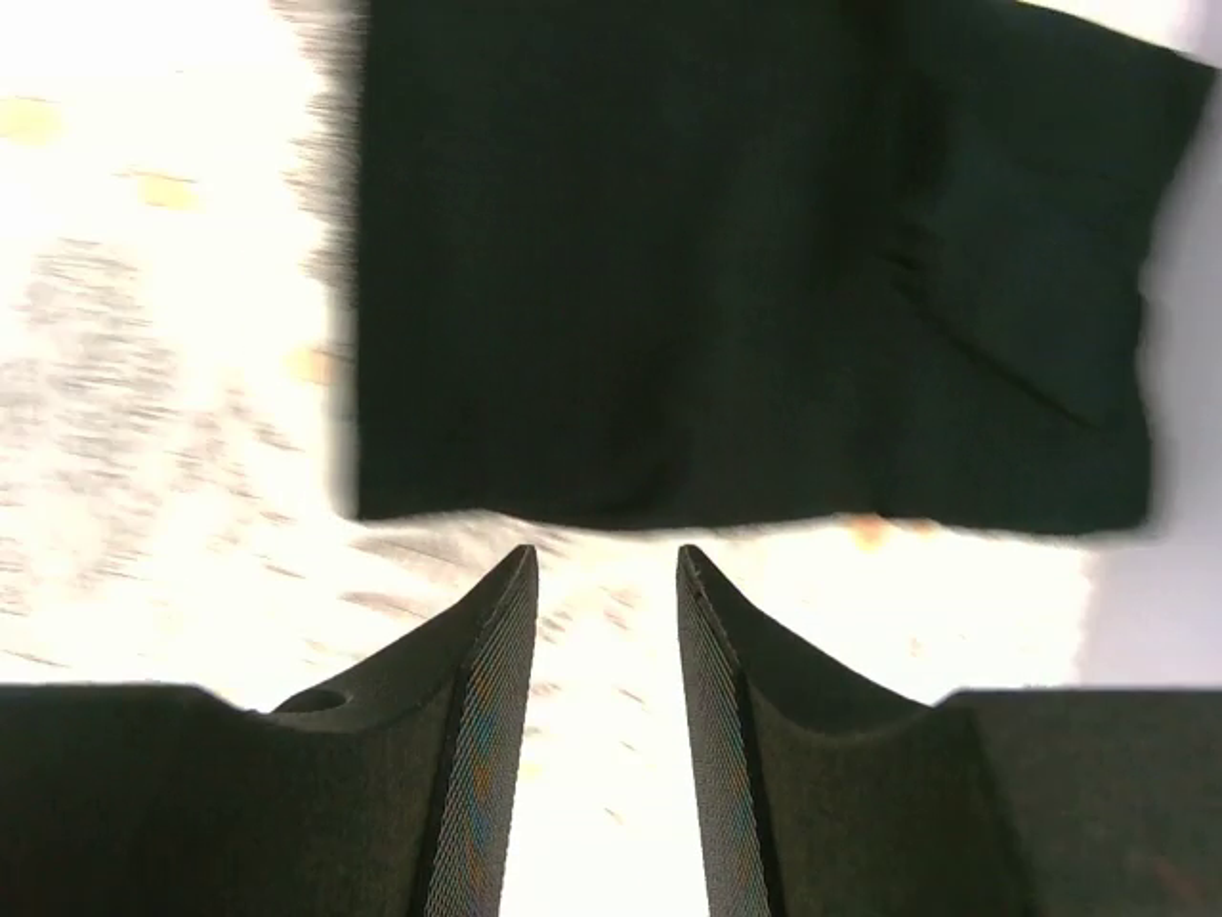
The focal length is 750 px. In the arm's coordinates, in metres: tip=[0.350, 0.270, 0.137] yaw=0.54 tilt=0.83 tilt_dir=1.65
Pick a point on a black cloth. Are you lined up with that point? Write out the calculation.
Black cloth: pixel (711, 262)
Where the gripper would land, going straight down: (455, 476)
Offset right in the image ≈ 0.099 m
Offset up in the image ≈ 0.076 m
Image right, in the arm's axes = (cos(yaw), sin(yaw)) = (cos(0.54), sin(0.54)) = (0.858, 0.514)
Image up, in the arm's axes = (-sin(yaw), cos(yaw)) = (-0.514, 0.858)
Move = offset right × image right + offset up × image up = 0.099 × (0.858, 0.514) + 0.076 × (-0.514, 0.858) = (0.046, 0.116) m
New position = tip + move = (0.350, 0.270) + (0.046, 0.116) = (0.396, 0.386) m
Distance to move = √(0.046² + 0.116²) = 0.125 m
Lined up (within 0.02 m)? 0.125 ≥ 0.02, so no
